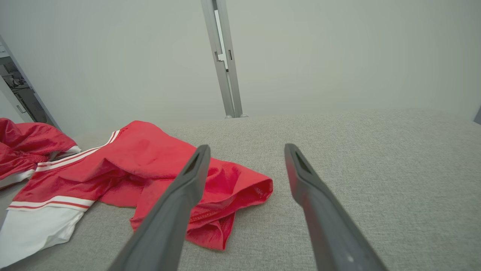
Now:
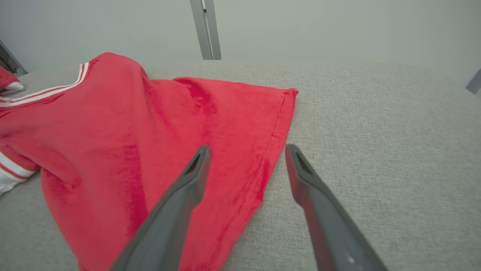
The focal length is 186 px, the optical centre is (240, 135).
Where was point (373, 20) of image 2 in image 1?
[375, 72]
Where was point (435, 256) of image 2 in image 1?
out of view
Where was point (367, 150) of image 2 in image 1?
[413, 189]
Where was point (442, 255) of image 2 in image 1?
out of view
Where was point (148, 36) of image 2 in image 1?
[178, 98]
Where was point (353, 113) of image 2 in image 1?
[389, 157]
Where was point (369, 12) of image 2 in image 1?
[370, 66]
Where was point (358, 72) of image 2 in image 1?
[379, 119]
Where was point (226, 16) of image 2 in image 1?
[246, 79]
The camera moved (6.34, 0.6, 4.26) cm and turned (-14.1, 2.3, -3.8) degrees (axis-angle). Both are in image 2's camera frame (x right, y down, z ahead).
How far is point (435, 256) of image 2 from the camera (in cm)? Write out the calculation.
Match in image 1: out of view, so can't triangulate
Depth ~ 12.3 cm
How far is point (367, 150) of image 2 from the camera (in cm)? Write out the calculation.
Match in image 1: (413, 189)
Lens distortion: too large to triangulate
Depth ~ 19.2 cm
